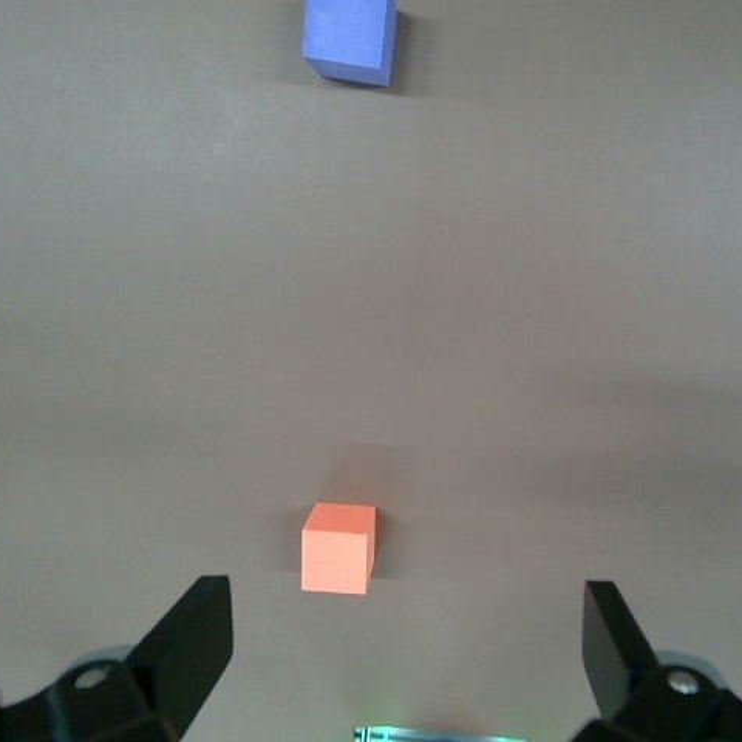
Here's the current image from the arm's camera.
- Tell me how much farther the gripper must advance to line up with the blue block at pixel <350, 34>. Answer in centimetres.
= 31.0
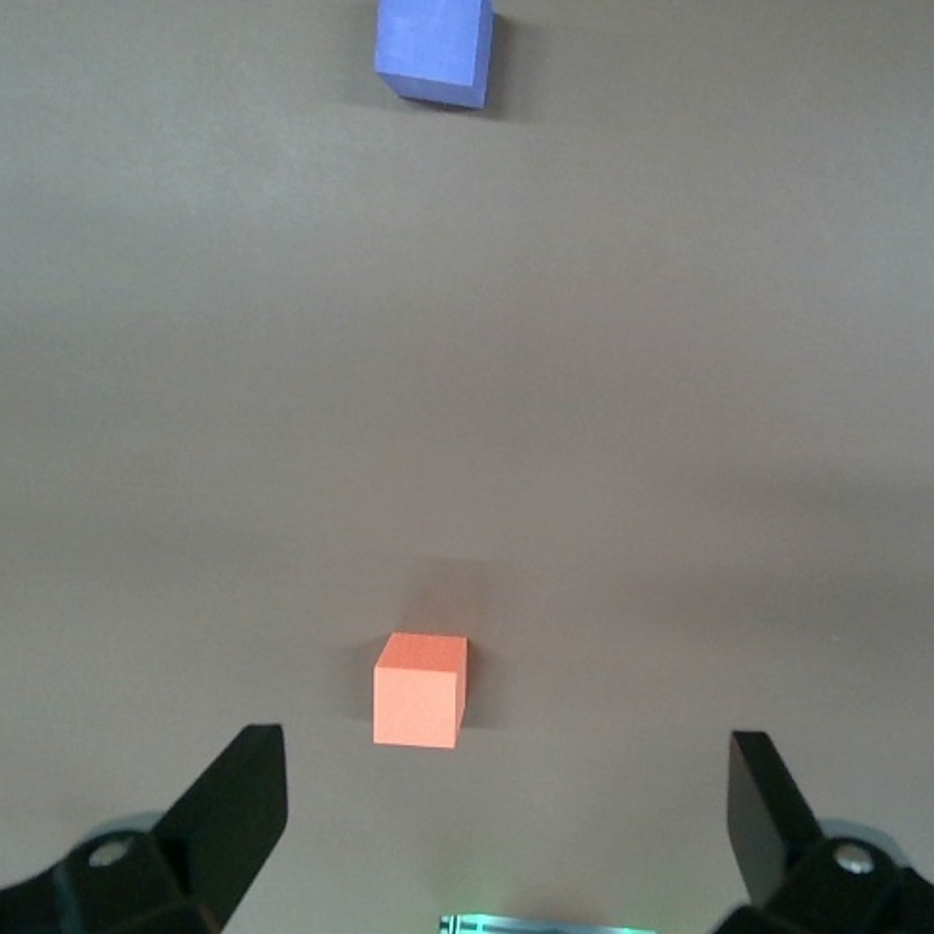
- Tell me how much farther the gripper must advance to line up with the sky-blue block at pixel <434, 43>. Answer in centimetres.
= 31.0
